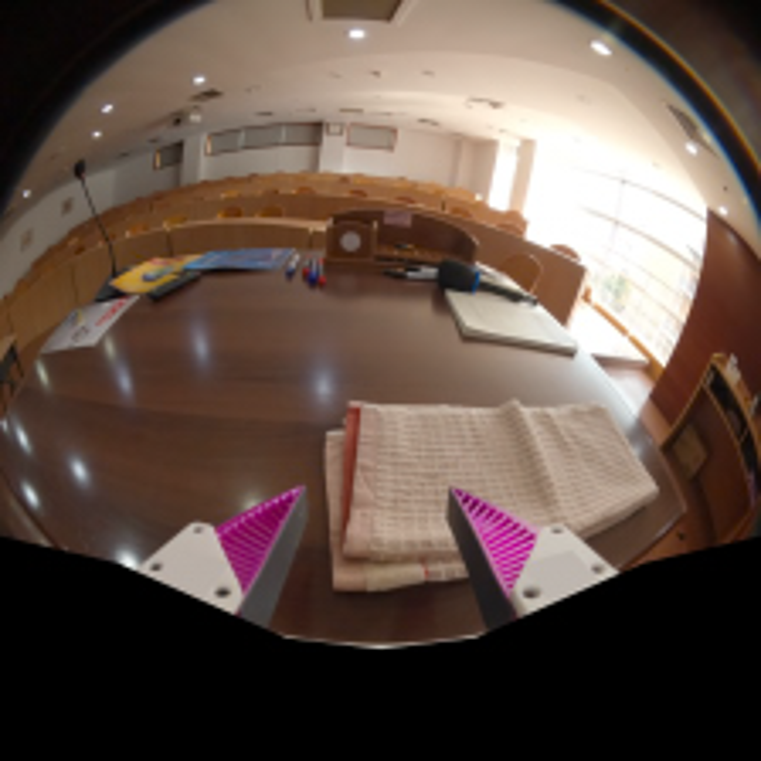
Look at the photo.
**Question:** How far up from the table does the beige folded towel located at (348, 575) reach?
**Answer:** I'd say 2.5 cm.

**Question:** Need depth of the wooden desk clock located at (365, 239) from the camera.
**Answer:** It's about 67.8 cm away.

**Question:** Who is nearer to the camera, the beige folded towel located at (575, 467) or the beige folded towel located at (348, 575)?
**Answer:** The beige folded towel located at (348, 575) is closest.

